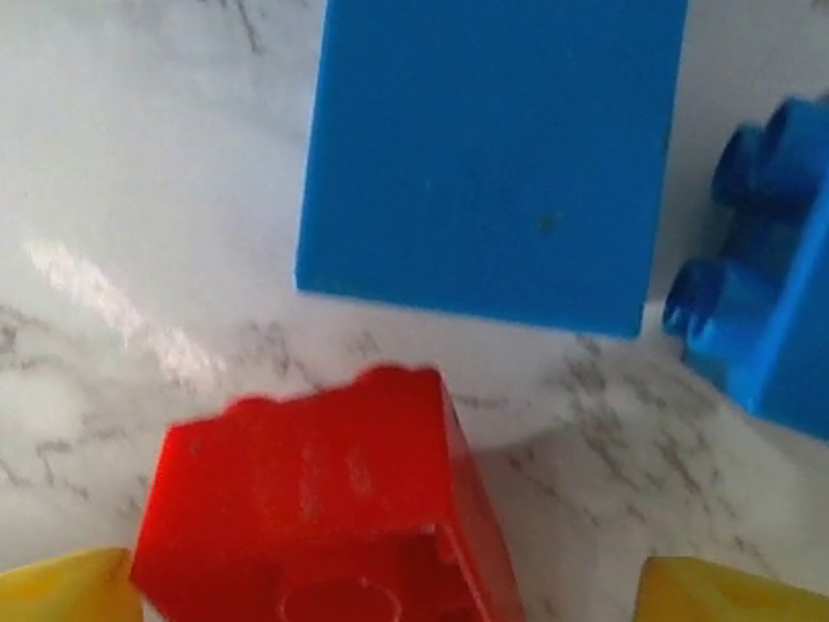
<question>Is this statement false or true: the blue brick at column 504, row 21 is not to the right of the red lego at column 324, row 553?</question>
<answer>False.</answer>
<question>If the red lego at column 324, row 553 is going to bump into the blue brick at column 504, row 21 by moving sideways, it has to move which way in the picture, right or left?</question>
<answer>Right.</answer>
